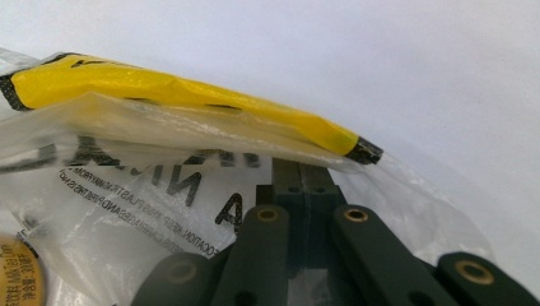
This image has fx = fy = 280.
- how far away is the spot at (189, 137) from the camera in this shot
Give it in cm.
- The spot at (189, 137) sits about 11.0cm away.
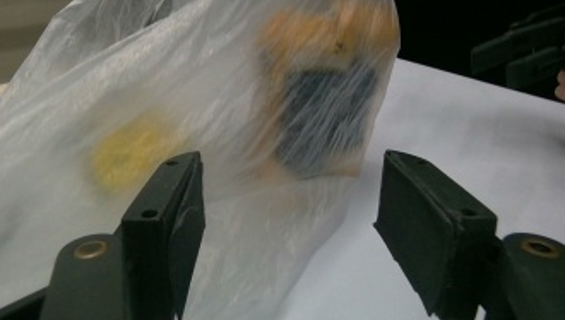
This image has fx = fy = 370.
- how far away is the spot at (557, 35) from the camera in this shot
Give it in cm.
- The spot at (557, 35) sits about 36.1cm away.
